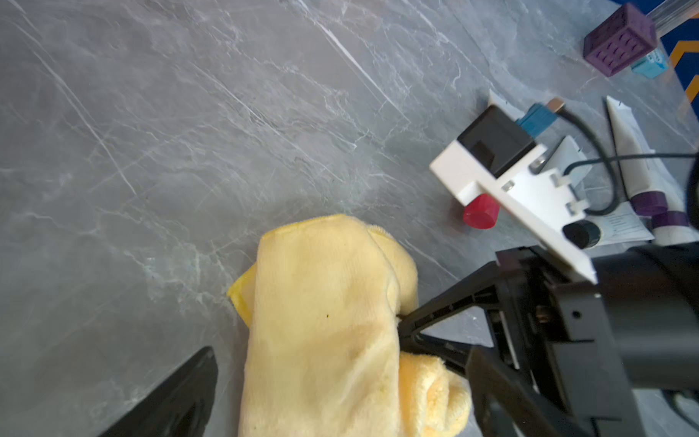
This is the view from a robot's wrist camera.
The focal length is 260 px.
**how far between the purple-capped tube at (629, 139) and the cloth at (323, 327)
Measure in centimeters. Tell me briefly.**
Estimated: 47.6 centimetres.

**Tell me the distance between the camera and the spot at pixel (513, 163). Measure in centimeters. Tell me briefly.**
Roughly 13.4 centimetres from the viewpoint.

**From the camera, how far is the purple-capped tube at (629, 139)? Measure in centimeters. Tell me briefly.**
Looks like 35.4 centimetres.

**distance camera the cloth at (323, 327)
Measure in centimeters. Answer in a sentence.**
I'd estimate 14.8 centimetres.

**Depth to the spot at pixel (388, 201), please. Measure in centimeters. Answer in a sentence.**
The depth is 23.0 centimetres.

**The spot at pixel (627, 77) is how far from the camera? Measure in centimeters. Tell me briefly.**
43.5 centimetres from the camera.

**What distance is the spot at pixel (228, 400) from the camera at? Measure in centimeters. Answer in a sentence.**
That's 15.9 centimetres.

**What's the distance from my viewpoint to the spot at pixel (236, 117)? Measure in centimeters. Tell me briefly.**
About 20.7 centimetres.

